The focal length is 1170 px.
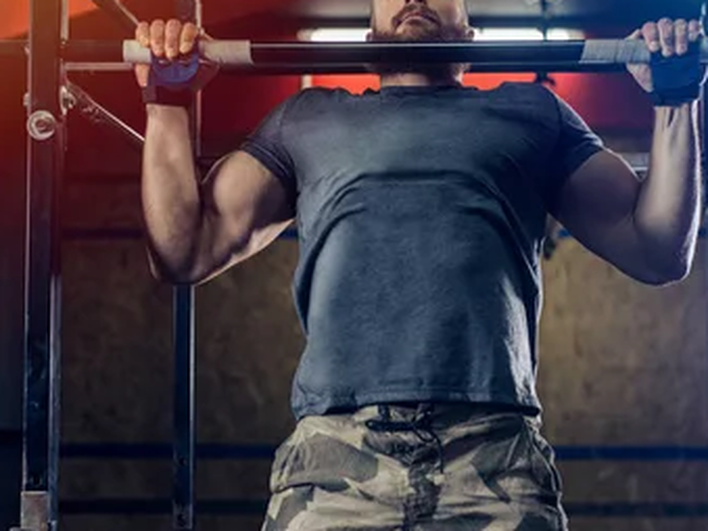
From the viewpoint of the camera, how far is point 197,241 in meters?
1.96

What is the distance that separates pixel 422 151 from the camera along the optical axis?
1838 millimetres

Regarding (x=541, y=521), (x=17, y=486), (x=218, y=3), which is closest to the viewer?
(x=541, y=521)

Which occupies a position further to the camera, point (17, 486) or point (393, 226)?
point (17, 486)

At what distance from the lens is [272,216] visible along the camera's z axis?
2020mm

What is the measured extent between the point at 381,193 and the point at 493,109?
0.25m

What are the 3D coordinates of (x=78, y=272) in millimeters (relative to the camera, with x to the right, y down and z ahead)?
(-1203, 32, 5191)

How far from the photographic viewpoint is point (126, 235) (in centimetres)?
520

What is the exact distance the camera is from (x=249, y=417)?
5.09 metres

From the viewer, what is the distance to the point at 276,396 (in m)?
5.08

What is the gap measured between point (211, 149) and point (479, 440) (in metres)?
3.46

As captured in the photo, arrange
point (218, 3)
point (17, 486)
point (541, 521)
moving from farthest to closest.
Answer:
point (17, 486), point (218, 3), point (541, 521)

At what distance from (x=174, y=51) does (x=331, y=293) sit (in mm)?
429

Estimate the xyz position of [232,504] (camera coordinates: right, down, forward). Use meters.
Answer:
(-0.52, 1.03, 5.06)

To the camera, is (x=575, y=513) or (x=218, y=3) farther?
(x=575, y=513)

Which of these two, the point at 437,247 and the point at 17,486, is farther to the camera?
the point at 17,486

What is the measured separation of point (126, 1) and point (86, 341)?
2.12 meters

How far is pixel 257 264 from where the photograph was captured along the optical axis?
5093 mm

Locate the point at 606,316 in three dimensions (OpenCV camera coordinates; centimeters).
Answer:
(109, 22, 499)

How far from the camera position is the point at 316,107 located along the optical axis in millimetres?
1961

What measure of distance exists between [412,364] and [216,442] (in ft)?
11.5

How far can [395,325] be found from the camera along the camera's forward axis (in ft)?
5.74

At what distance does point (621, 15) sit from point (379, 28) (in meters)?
3.23
